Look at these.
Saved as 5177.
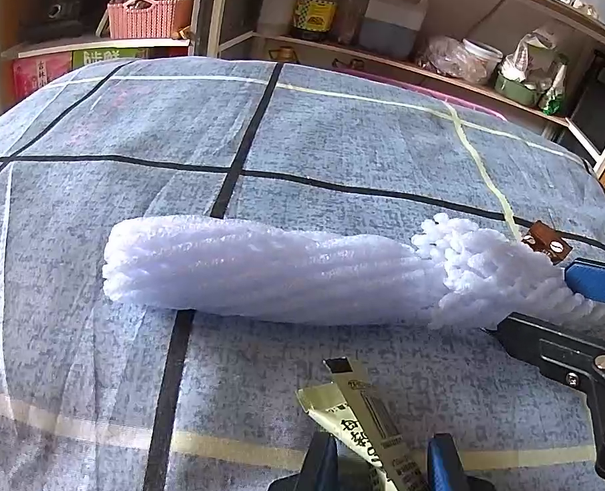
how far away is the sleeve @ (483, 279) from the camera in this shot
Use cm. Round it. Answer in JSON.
{"answer_cm": 14}

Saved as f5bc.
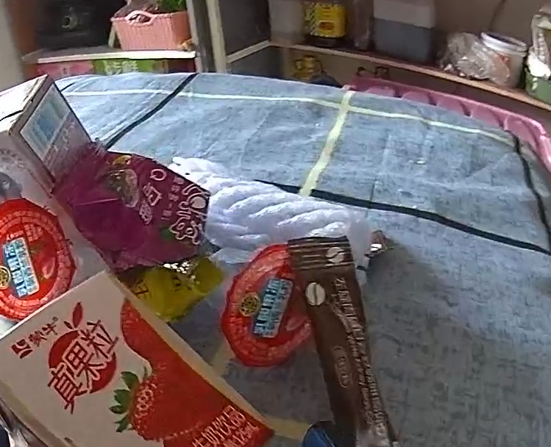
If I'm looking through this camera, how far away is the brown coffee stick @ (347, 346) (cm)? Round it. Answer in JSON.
{"answer_cm": 15}

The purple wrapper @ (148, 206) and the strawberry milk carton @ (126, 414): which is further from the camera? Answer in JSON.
{"answer": "purple wrapper"}

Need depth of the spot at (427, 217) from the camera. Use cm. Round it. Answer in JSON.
{"answer_cm": 26}

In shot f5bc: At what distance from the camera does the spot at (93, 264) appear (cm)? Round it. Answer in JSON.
{"answer_cm": 16}

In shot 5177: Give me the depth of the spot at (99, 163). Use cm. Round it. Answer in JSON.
{"answer_cm": 22}

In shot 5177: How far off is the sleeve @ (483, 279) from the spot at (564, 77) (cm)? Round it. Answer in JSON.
{"answer_cm": 121}

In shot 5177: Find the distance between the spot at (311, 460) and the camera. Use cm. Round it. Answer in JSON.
{"answer_cm": 9}

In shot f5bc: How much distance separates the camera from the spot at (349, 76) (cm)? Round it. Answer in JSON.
{"answer_cm": 130}

